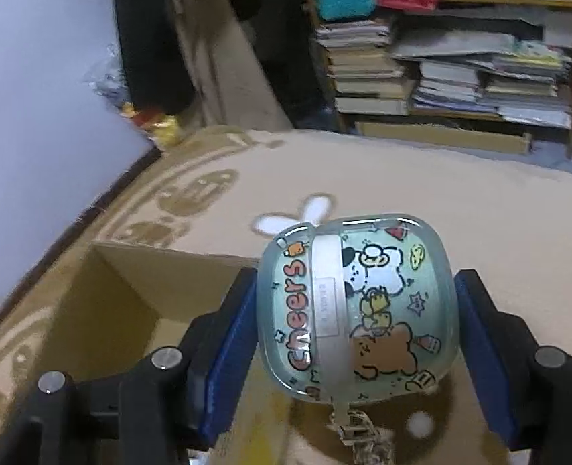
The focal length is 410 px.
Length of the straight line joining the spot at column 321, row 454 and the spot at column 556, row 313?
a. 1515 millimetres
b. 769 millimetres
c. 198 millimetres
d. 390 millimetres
c. 198 millimetres
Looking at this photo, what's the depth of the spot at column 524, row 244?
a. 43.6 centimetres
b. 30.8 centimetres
b. 30.8 centimetres
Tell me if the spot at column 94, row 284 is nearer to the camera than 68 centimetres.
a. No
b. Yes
b. Yes
